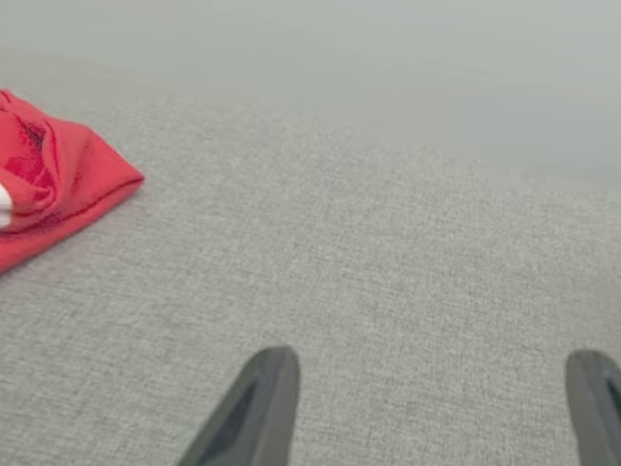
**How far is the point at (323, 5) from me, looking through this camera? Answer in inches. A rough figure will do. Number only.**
28

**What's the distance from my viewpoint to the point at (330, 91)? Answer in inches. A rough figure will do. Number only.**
29

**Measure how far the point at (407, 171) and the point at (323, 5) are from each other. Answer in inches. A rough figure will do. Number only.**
15

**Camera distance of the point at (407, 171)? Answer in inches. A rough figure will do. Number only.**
15

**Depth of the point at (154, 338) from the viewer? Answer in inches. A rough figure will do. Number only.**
9

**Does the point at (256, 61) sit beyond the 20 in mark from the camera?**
Yes

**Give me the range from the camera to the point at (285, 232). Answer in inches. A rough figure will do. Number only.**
12

